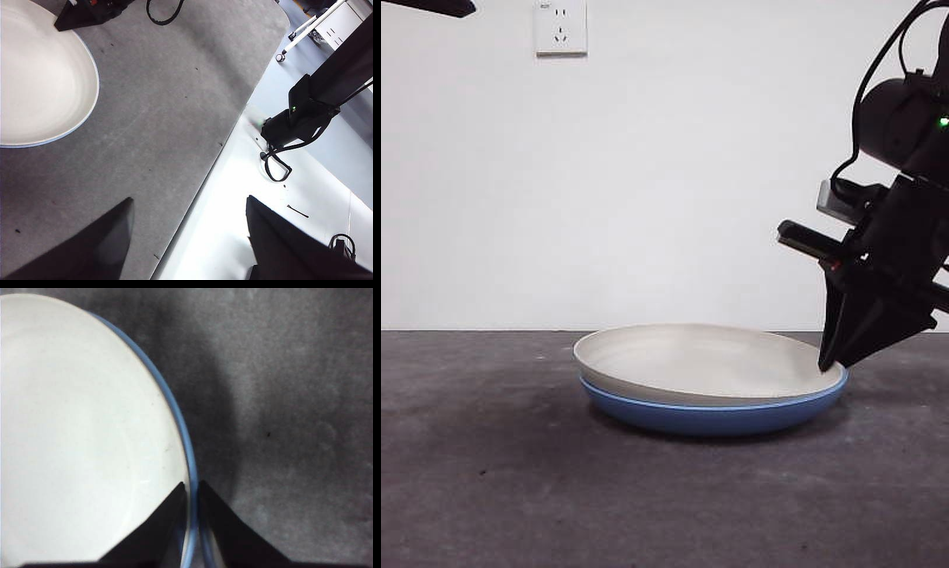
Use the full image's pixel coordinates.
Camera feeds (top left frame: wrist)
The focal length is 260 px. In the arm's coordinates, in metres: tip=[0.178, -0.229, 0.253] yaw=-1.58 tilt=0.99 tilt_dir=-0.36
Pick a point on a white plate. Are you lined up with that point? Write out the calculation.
White plate: pixel (34, 76)
Spot straight below the gripper: (98, 262)
Offset right in the image ≈ -0.117 m
Offset up in the image ≈ 0.200 m
Image right, in the arm's axes = (cos(yaw), sin(yaw)) = (cos(-1.58), sin(-1.58)) = (-0.009, -1.000)
Image up, in the arm's axes = (-sin(yaw), cos(yaw)) = (1.000, -0.009)
Move = offset right * image right + offset up * image up = -0.117 * (-0.009, -1.000) + 0.200 * (1.000, -0.009) = (0.201, 0.115) m
Target = tip + move = (0.178, -0.229) + (0.201, 0.115) = (0.379, -0.114) m
Length of the move = sqrt(0.201^2 + 0.115^2) = 0.232 m
Lined up (within 0.02 m)? 0.232 >= 0.02, so no
